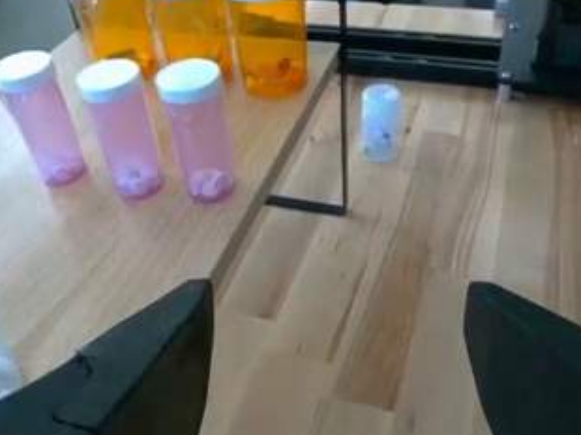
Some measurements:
Input: How wide does the hand have to open to take the pink bottle at (23, 72)?
Output: 2.3 cm
